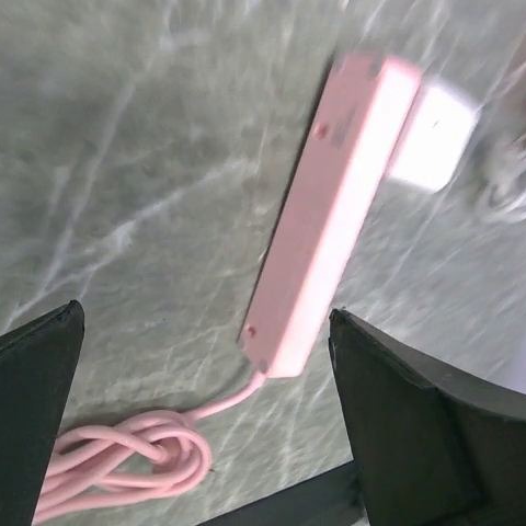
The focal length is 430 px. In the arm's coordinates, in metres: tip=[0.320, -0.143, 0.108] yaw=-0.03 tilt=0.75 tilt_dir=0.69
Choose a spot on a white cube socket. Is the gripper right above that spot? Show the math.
White cube socket: pixel (444, 115)
Going straight down, the gripper lands at: (105, 238)
Error right in the image ≈ 0.179 m
Error up in the image ≈ 0.058 m
Image right, in the arm's axes = (cos(yaw), sin(yaw)) = (cos(-0.03), sin(-0.03)) = (1.000, -0.030)
Image up, in the arm's axes = (-sin(yaw), cos(yaw)) = (0.030, 1.000)
Move = error right · image right + error up · image up = 0.179 · (1.000, -0.030) + 0.058 · (0.030, 1.000) = (0.181, 0.053) m
Target = tip + move = (0.320, -0.143) + (0.181, 0.053) = (0.501, -0.090) m
Distance to move = √(0.181² + 0.053²) = 0.189 m
Lined up (within 0.02 m)? 0.189 ≥ 0.02, so no
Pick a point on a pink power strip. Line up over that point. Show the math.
Pink power strip: pixel (368, 93)
Going straight down, the gripper lands at: (105, 238)
Error right in the image ≈ 0.130 m
Error up in the image ≈ 0.070 m
Image right, in the arm's axes = (cos(yaw), sin(yaw)) = (cos(-0.03), sin(-0.03)) = (1.000, -0.030)
Image up, in the arm's axes = (-sin(yaw), cos(yaw)) = (0.030, 1.000)
Move = error right · image right + error up · image up = 0.130 · (1.000, -0.030) + 0.070 · (0.030, 1.000) = (0.132, 0.066) m
Target = tip + move = (0.320, -0.143) + (0.132, 0.066) = (0.452, -0.077) m
Distance to move = √(0.132² + 0.066²) = 0.148 m
Lined up to begin with (within 0.02 m)? 0.148 ≥ 0.02, so no
